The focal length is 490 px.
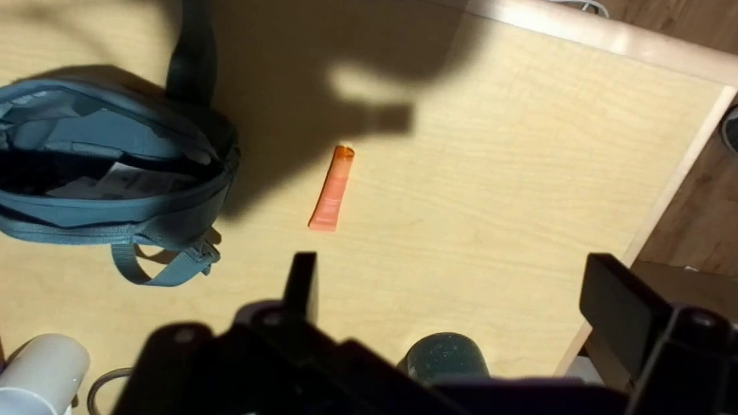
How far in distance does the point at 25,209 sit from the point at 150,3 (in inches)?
7.64

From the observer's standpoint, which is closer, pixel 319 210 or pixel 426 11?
pixel 426 11

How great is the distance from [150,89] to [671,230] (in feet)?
5.085

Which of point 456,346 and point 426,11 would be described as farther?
point 456,346

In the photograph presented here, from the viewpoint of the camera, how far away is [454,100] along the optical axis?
18.06 inches

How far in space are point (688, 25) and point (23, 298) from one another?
147.4 centimetres

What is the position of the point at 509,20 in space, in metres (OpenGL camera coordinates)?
(0.121, 0.161, -0.428)

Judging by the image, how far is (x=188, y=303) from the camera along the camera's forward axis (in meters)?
0.553

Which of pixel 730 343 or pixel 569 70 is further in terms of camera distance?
pixel 569 70

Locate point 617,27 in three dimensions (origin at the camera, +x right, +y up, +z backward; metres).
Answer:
(0.218, 0.158, -0.439)

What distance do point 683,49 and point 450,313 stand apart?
1.152ft

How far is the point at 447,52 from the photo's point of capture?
43.8cm

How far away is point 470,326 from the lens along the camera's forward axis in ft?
1.942

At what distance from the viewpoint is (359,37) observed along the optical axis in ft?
1.404

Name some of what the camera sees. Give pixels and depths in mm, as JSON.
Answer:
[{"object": "blue bag", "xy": [79, 214], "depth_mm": 338}, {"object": "table", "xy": [494, 199], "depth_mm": 511}]

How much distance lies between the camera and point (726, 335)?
0.112 metres

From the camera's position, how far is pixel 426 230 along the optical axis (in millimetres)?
525

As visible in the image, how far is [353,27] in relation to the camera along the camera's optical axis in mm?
424
